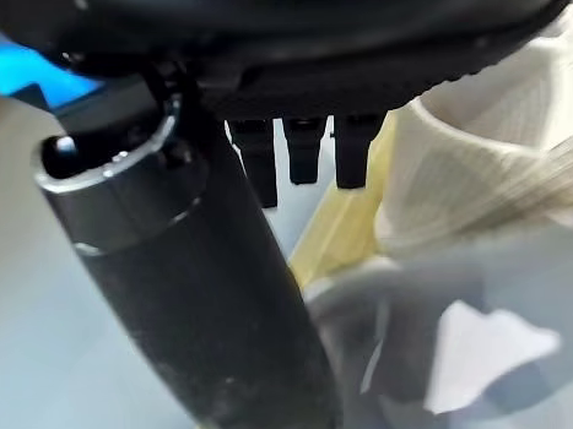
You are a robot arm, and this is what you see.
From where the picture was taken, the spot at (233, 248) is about 65 millimetres away.
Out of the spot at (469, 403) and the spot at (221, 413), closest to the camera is the spot at (221, 413).
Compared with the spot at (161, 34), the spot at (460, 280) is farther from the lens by 136 millimetres.
